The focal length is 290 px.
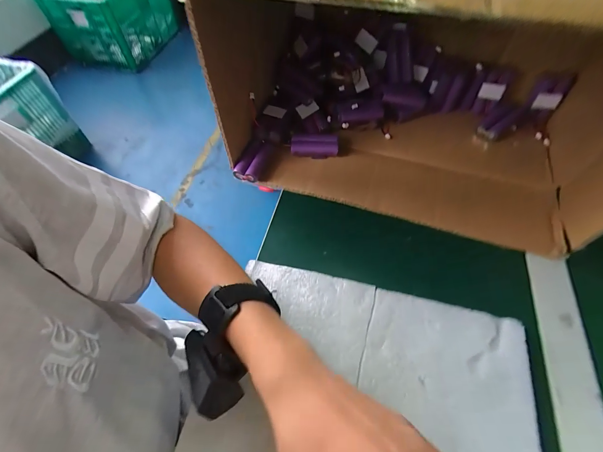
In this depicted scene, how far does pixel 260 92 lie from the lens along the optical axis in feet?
1.386

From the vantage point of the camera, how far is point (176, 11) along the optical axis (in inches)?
71.91

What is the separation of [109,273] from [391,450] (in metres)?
0.231

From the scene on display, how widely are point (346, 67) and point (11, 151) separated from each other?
15.33 inches

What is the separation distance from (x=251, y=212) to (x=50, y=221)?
3.650 ft

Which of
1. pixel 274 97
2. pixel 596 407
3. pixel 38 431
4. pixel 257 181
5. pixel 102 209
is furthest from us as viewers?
pixel 274 97

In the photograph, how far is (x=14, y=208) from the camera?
0.164 m

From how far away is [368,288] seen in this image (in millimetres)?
304

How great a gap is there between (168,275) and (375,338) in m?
0.211

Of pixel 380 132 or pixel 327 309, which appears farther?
pixel 380 132

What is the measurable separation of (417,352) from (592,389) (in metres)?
0.159

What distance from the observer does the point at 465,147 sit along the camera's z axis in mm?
434

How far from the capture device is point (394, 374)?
10.23 inches

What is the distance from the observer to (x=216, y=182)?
4.221 feet

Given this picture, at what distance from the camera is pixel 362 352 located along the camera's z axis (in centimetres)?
26.8

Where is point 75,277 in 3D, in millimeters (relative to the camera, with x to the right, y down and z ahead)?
(-161, 36, 207)

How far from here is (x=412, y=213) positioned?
401 mm

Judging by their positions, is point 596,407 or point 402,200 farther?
point 402,200

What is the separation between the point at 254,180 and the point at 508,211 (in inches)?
13.77

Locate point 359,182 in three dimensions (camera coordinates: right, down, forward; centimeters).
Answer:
(7.6, -5.7, 37.9)

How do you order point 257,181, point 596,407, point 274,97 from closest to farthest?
1. point 596,407
2. point 257,181
3. point 274,97

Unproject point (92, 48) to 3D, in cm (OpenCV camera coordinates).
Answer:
(-124.8, -105.7, 173.4)

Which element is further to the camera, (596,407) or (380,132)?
(380,132)
